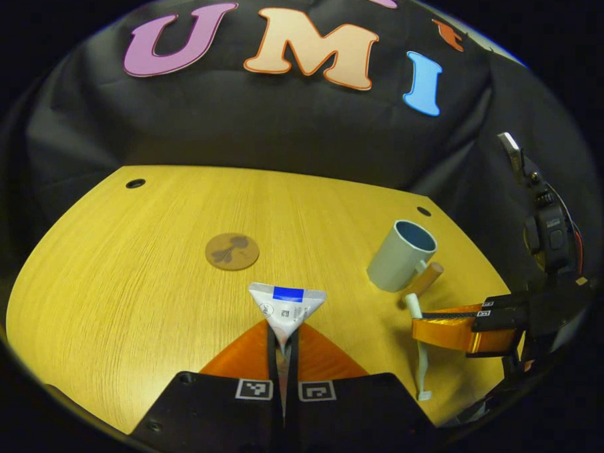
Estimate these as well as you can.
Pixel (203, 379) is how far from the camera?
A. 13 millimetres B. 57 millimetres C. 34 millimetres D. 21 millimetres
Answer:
B. 57 millimetres
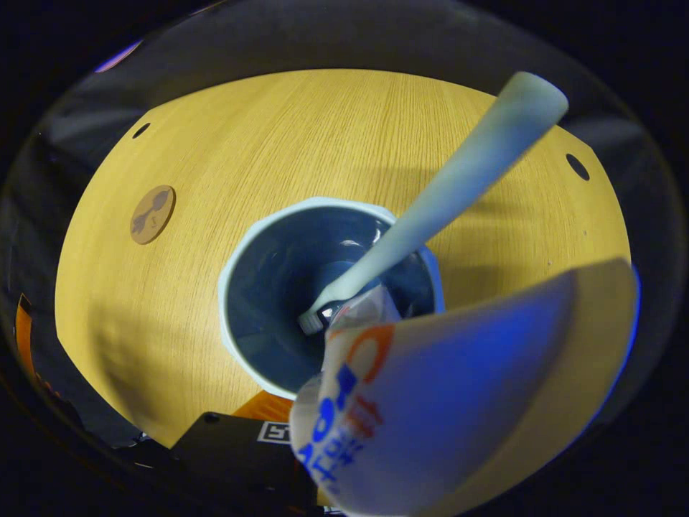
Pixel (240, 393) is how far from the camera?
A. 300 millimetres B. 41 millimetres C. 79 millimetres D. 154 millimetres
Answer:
D. 154 millimetres
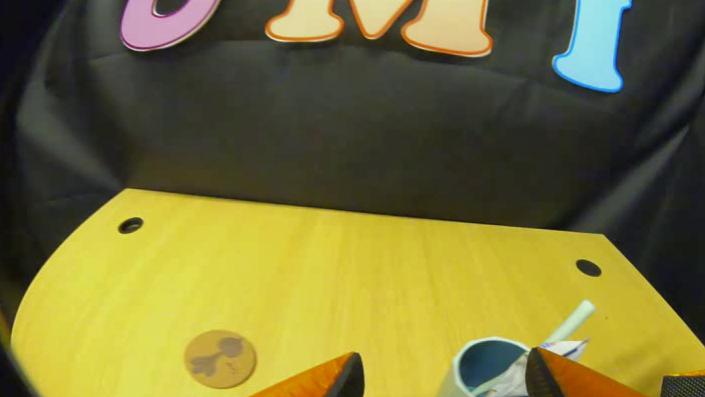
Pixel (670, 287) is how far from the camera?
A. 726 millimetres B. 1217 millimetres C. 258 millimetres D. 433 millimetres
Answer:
D. 433 millimetres
